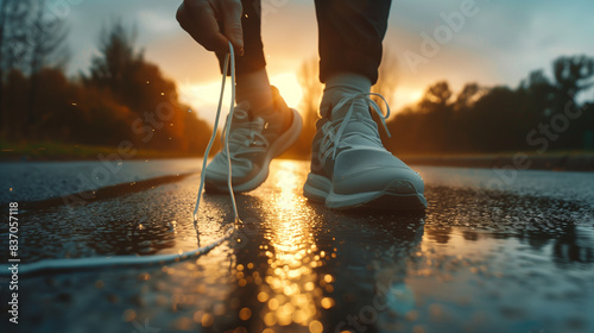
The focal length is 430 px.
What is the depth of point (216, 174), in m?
0.843
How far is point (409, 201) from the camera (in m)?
0.580
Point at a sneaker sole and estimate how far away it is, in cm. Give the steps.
Location: (367, 199)
Edges: (303, 190), (425, 201)
Apparent size = √((425 - 303)² + (201 - 190)²) = 122 px
True size ≈ 16.6 cm
Distance from the camera = focal length × true size / apparent size = 430 × 16.6 / 122 = 58.5 cm
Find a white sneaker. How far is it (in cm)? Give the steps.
Location: (359, 162)
Edges: (321, 107), (397, 209)
Apparent size = √((397 - 321)² + (209 - 107)²) = 127 px
True size ≈ 19.3 cm
Distance from the camera = focal length × true size / apparent size = 430 × 19.3 / 127 = 65.3 cm
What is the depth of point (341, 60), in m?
0.746
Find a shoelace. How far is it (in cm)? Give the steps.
Location: (226, 139)
Edges: (197, 232), (231, 44)
Apparent size = √((231 - 197)² + (232 - 44)²) = 191 px
True size ≈ 23.9 cm
Distance from the camera = focal length × true size / apparent size = 430 × 23.9 / 191 = 53.8 cm
